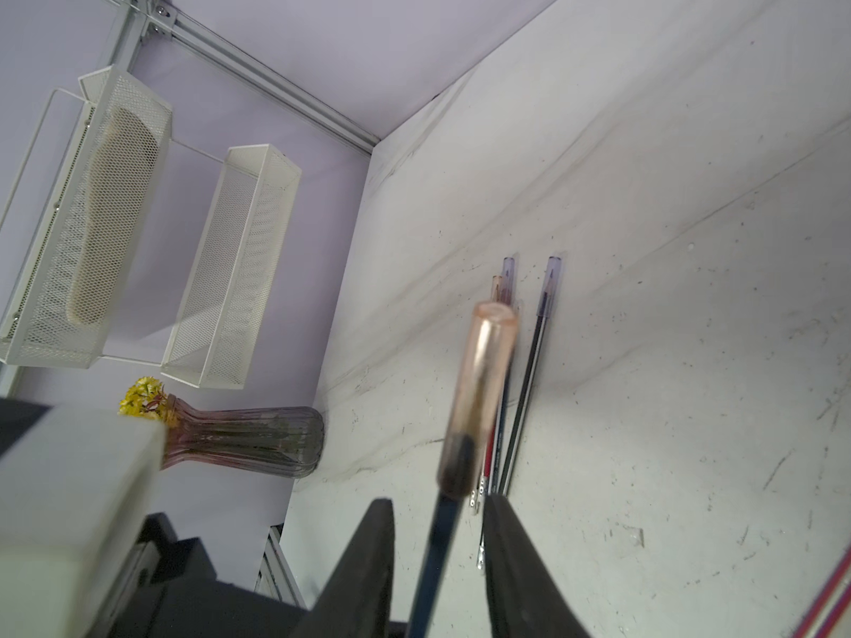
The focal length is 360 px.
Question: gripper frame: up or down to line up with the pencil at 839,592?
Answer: Down

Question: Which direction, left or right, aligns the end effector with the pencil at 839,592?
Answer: Right

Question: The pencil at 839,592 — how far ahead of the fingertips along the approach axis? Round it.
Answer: 2 centimetres

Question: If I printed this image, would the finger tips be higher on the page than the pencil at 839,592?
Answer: Yes

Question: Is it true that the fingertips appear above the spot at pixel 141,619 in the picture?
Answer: Yes

